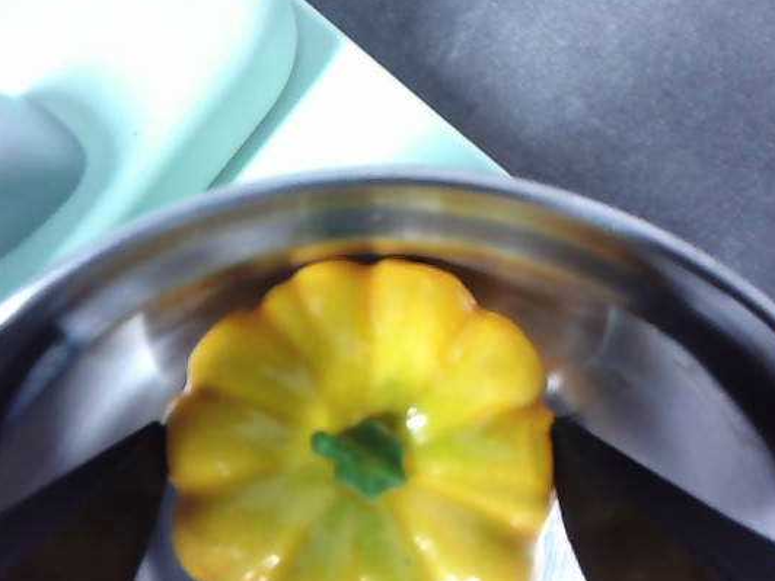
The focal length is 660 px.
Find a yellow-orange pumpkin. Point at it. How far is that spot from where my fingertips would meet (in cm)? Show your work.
Where the fingertips would meet: at (363, 442), depth: about 12.3 cm
Yellow-orange pumpkin: at (362, 447), depth: about 10.2 cm
Forward = object depth - fingertip depth = 10.2 - 12.3 = -2.1 cm
Right of the fingertips: about 0.0 cm
Down from the fingertips: about -0.4 cm
Straight-line distance = sqrt(forward^2 + right^2 + down^2) = sqrt((-2.1)^2 + 0.0^2 + (-0.4)^2) = 2.1 cm
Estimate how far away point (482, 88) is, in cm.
22.5
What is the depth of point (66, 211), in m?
0.14
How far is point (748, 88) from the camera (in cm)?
22.3
